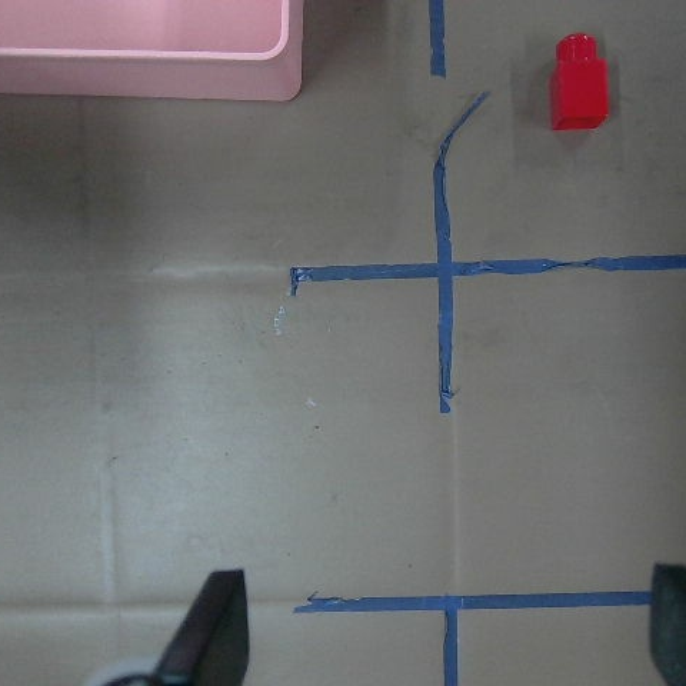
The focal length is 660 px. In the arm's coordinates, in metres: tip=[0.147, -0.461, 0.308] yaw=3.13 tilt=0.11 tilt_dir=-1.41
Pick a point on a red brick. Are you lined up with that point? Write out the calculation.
Red brick: at (578, 82)
Spot straight below the gripper: (424, 431)
Offset right in the picture ≈ 0.104 m
Offset up in the picture ≈ 0.233 m
Picture right, in the arm's axes = (cos(yaw), sin(yaw)) = (cos(3.13), sin(3.13)) = (-1.000, 0.012)
Picture up, in the arm's axes = (-sin(yaw), cos(yaw)) = (-0.012, -1.000)
Move = offset right × picture right + offset up × picture up = 0.104 × (-1.000, 0.012) + 0.233 × (-0.012, -1.000) = (-0.107, -0.232) m
Target = tip + move = (0.147, -0.461) + (-0.107, -0.232) = (0.040, -0.693) m
Length of the move = √((-0.107)² + (-0.232)²) = 0.255 m
Lined up (within 0.02 m)? 0.255 ≥ 0.02, so no
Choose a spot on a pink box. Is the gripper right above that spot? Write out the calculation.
Pink box: at (106, 76)
Spot straight below the gripper: (424, 431)
Offset right in the picture ≈ -0.194 m
Offset up in the picture ≈ 0.231 m
Picture right, in the arm's axes = (cos(yaw), sin(yaw)) = (cos(3.13), sin(3.13)) = (-1.000, 0.012)
Picture up, in the arm's axes = (-sin(yaw), cos(yaw)) = (-0.012, -1.000)
Move = offset right × picture right + offset up × picture up = -0.194 × (-1.000, 0.012) + 0.231 × (-0.012, -1.000) = (0.191, -0.233) m
Target = tip + move = (0.147, -0.461) + (0.191, -0.233) = (0.338, -0.694) m
Length of the move = √(0.191² + (-0.233)²) = 0.301 m
Lined up (within 0.02 m)? 0.301 ≥ 0.02, so no
